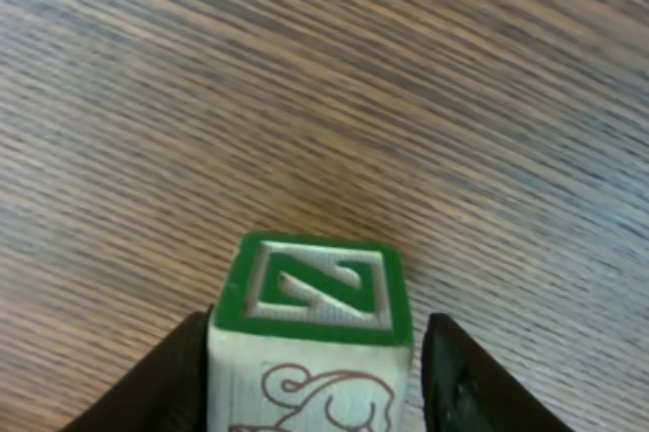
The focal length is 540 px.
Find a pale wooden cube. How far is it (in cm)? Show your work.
Position in the image: (309, 330)
Edges: (208, 337), (412, 337)
Size in pixels = 412 - 208 = 204 px
Actual size ≈ 3.0 cm
Depth = focal length * actual size / size in pixels = 540 * 3.0 / 204 = 7.9 cm
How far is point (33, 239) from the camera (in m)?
0.108
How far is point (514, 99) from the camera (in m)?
0.095
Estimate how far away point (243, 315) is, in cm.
8.1
